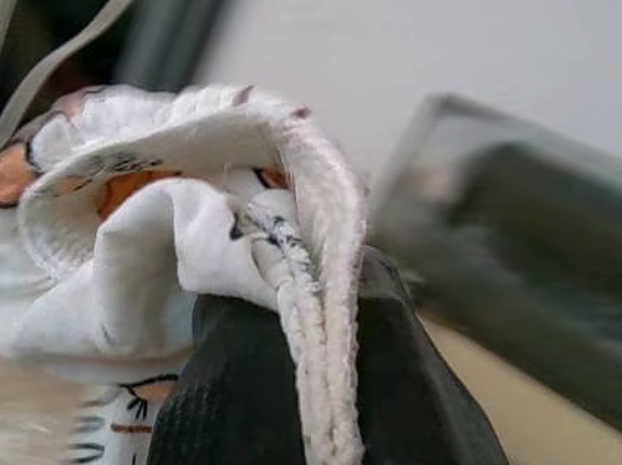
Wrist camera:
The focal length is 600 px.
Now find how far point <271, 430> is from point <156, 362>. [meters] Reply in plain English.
Point <156, 362> and point <271, 430> are 0.045 meters apart.
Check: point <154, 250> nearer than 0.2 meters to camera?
yes
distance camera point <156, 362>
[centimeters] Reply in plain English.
Point <156, 362> appears at a camera distance of 9.5 centimeters.
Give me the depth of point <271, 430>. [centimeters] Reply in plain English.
The z-distance from the camera to point <271, 430> is 5.6 centimeters.
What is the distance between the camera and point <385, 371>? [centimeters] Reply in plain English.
The depth of point <385, 371> is 6.0 centimeters.
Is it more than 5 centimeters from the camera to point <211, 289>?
yes
